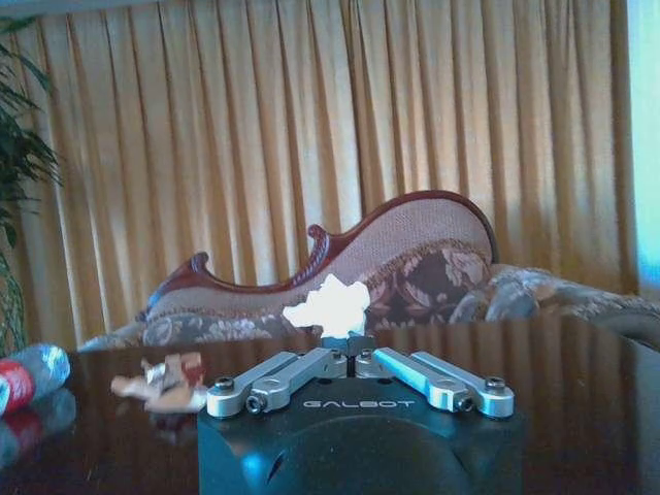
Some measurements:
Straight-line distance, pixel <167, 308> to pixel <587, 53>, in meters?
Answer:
2.66 m
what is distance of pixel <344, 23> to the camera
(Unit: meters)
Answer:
2.32 m
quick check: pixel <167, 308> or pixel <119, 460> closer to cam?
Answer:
pixel <119, 460>
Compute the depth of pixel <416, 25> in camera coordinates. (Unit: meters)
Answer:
2.32 m
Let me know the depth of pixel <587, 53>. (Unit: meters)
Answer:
2.28 m
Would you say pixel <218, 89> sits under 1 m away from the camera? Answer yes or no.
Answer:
no
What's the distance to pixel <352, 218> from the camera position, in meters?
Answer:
2.36 m
